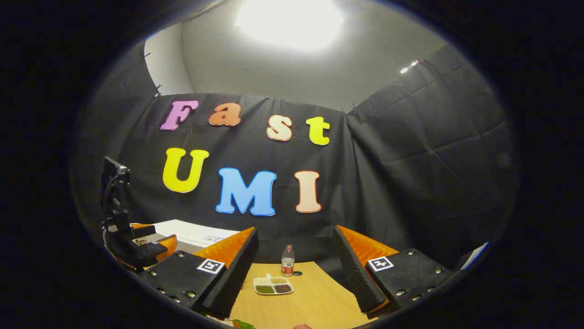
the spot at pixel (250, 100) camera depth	101.0 centimeters
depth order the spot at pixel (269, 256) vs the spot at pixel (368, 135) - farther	the spot at pixel (368, 135)
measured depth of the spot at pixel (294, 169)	92.8 centimeters
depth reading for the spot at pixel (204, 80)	172.7 centimeters
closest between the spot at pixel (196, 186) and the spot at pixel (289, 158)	the spot at pixel (196, 186)
